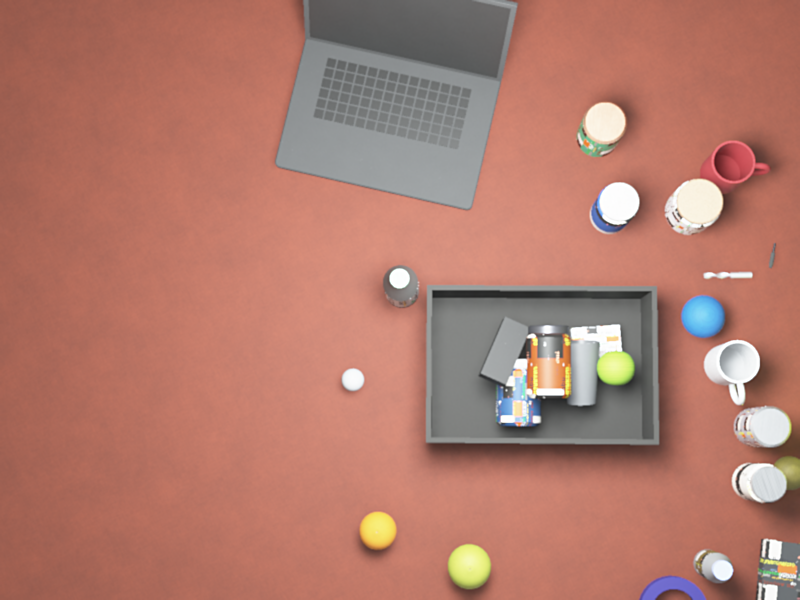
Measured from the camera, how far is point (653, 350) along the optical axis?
6.838ft

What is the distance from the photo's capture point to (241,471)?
2.200m

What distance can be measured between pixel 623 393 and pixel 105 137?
1.024 m

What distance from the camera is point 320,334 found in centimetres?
222.3

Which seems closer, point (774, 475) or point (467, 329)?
point (774, 475)

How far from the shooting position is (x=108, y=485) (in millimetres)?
2204

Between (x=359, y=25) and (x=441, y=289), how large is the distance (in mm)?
487

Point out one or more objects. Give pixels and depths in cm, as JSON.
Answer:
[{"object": "mug", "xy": [731, 166], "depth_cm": 223.2}, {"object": "jar", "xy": [759, 482], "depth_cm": 204.7}]

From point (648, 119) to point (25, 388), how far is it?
1197 millimetres

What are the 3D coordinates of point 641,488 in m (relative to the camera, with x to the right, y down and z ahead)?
(0.415, 0.324, 2.178)

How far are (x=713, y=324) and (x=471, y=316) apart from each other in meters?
0.411

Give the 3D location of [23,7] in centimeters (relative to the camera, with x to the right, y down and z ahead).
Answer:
(-68.4, -53.2, 230.4)

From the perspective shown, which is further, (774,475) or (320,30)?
(320,30)

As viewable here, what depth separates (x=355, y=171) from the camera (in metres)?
2.241

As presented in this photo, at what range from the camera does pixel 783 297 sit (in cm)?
220.8

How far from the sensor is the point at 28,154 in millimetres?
2273

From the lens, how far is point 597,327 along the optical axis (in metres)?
2.180
